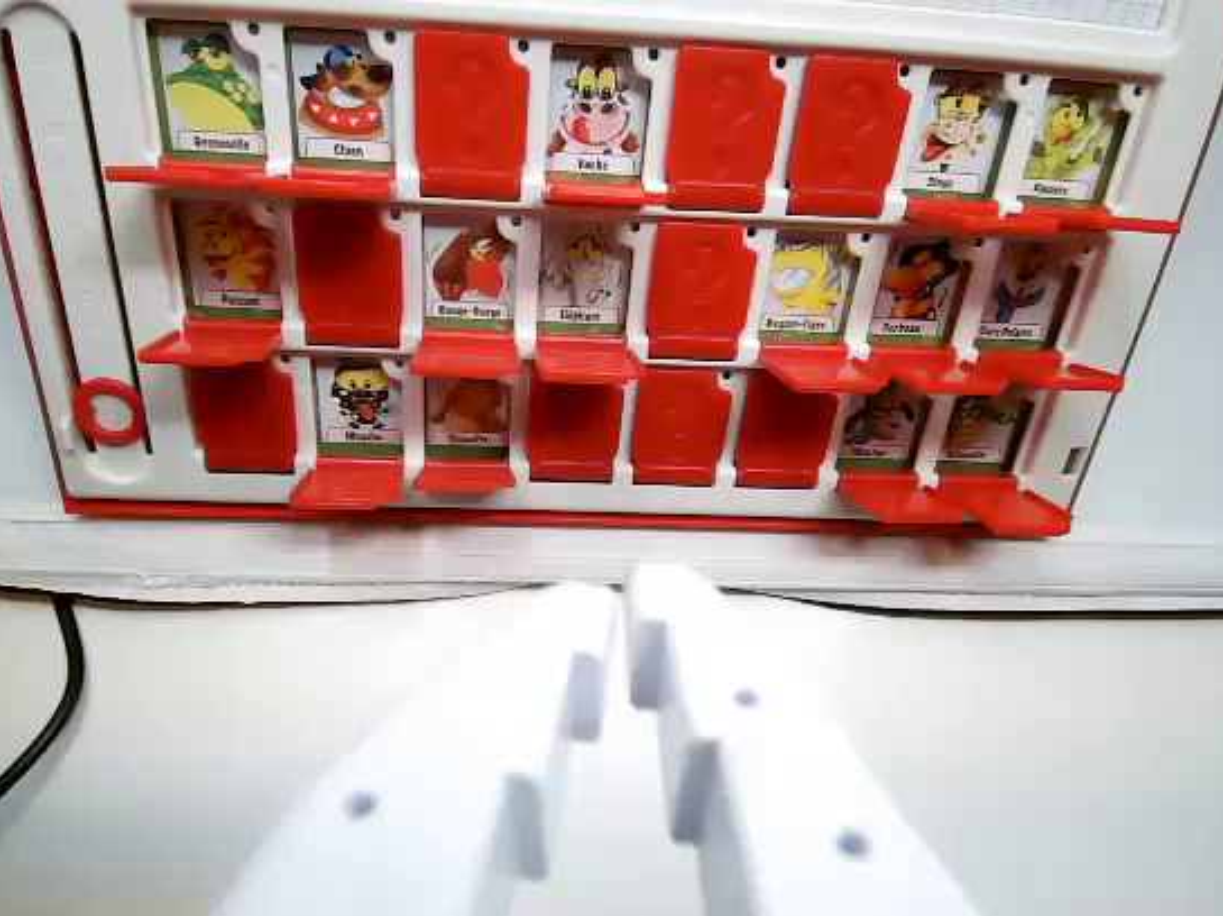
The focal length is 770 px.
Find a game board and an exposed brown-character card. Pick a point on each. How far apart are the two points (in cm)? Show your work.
Game board: at (589, 259), depth ≈ 21.7 cm
Exposed brown-character card: at (470, 270), depth ≈ 21.3 cm
Gap in the image plane ≈ 3.3 cm
Depth gap = 21.7 - 21.3 = 0.4 cm
Distance = √(gap in the image plane² + depth gap²) = √(3.3² + 0.4²) = 3.3 cm
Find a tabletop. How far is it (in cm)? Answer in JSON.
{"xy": [218, 742], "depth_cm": 23.4}
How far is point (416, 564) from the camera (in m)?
0.246
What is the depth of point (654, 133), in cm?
19.9
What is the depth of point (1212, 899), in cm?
23.8
